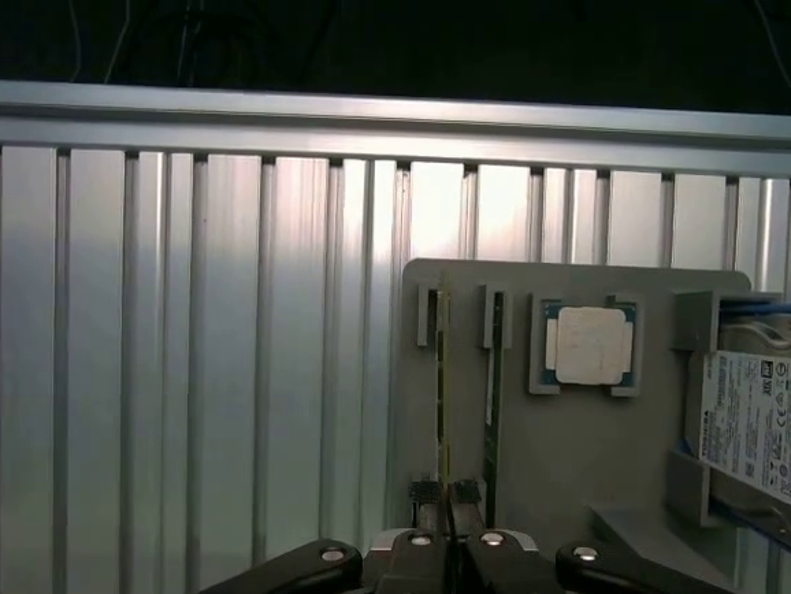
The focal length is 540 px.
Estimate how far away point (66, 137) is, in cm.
31.3
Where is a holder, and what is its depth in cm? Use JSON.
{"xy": [568, 450], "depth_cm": 31.6}
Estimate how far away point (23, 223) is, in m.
0.314
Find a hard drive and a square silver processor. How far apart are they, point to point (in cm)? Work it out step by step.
Hard drive: at (753, 424), depth ~ 25.0 cm
Square silver processor: at (591, 341), depth ~ 30.2 cm
Gap across the image ~ 7.1 cm
Depth gap = 30.2 - 25.0 = 5.2 cm
Distance = sqrt(gap across the image**2 + depth gap**2) = sqrt(7.1**2 + 5.2**2) = 8.8 cm
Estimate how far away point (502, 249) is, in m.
0.321
